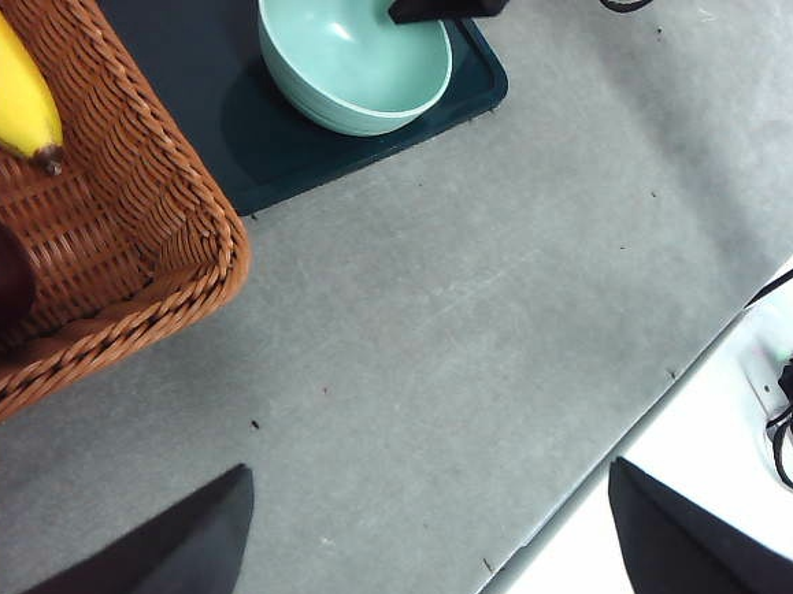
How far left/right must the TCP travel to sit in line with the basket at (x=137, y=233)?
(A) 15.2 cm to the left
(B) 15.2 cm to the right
A
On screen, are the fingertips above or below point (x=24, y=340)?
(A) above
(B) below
B
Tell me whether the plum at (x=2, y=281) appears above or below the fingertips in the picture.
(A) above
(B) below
A
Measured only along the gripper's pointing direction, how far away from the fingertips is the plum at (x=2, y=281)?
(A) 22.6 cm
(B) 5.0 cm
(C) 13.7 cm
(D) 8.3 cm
C
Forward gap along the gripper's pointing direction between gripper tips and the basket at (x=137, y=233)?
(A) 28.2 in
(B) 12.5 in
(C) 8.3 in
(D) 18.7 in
C
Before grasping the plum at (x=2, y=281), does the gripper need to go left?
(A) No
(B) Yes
B
